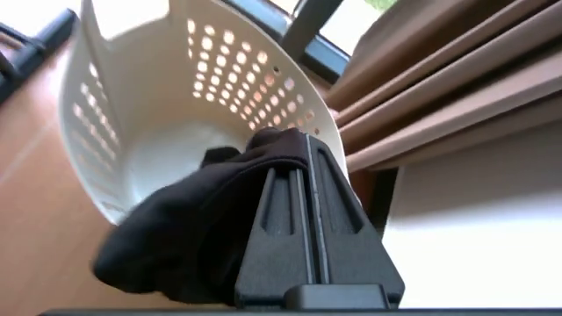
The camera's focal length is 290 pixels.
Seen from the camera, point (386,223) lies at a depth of 30.4 inches.
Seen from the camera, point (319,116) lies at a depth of 18.7 inches.
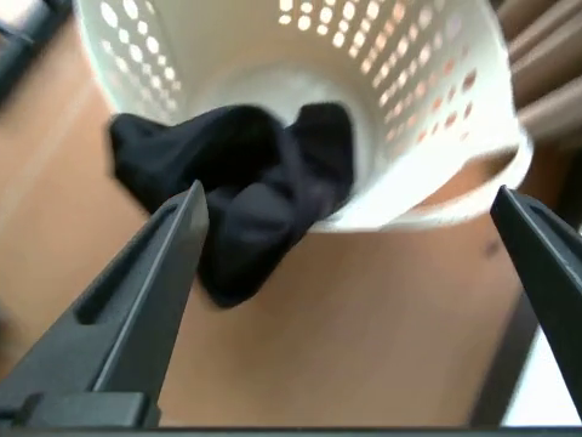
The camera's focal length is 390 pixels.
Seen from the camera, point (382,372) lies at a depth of 24.4 inches.
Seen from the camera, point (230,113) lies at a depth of 12.9 inches.
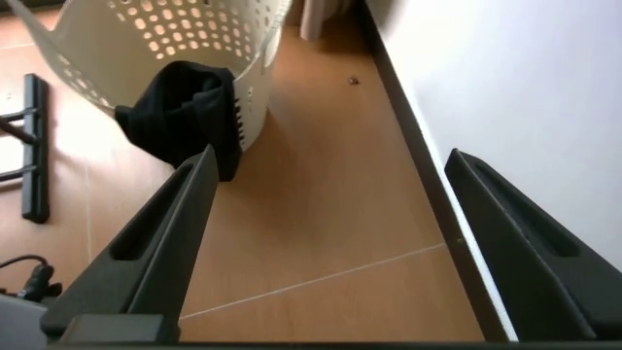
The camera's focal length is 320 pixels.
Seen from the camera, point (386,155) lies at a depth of 32.0 inches.
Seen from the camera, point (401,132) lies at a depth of 33.4 inches.
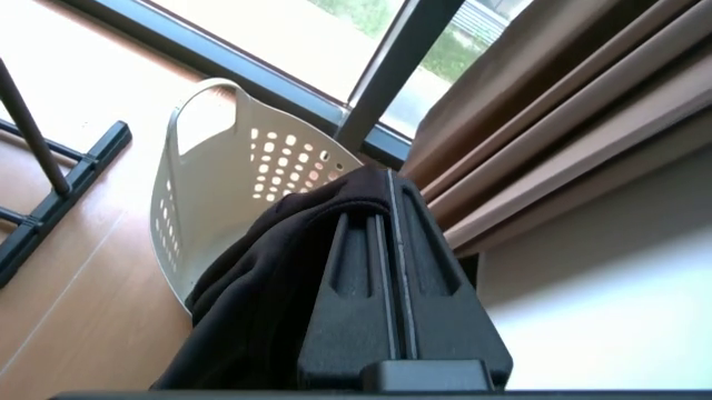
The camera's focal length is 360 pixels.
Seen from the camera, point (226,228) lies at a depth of 30.7 inches.
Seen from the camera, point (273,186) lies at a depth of 29.9 inches.
